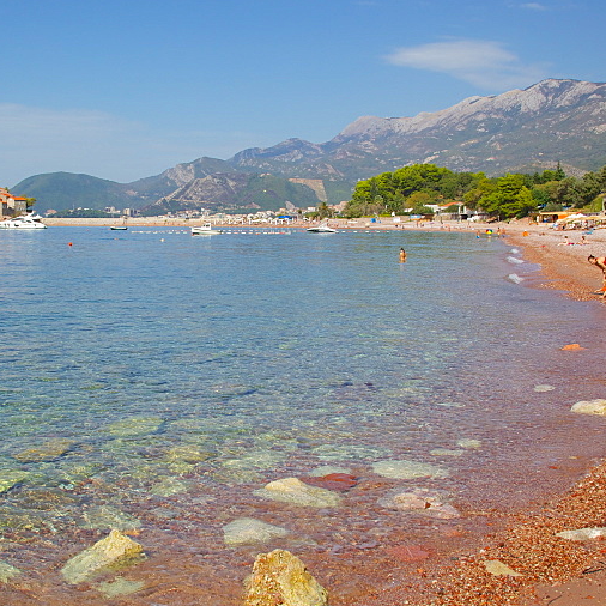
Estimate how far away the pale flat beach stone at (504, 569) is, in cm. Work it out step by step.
Opposite edges: (485, 560), (518, 576)
Actual size ≈ 30.2 cm
Size in pixels = √((518 - 485)² + (576 - 560)²) = 37 px
Focal length ≈ 710 px
Depth = focal length · actual size / size in pixels = 710 · 30.2 / 37 = 579.5 cm
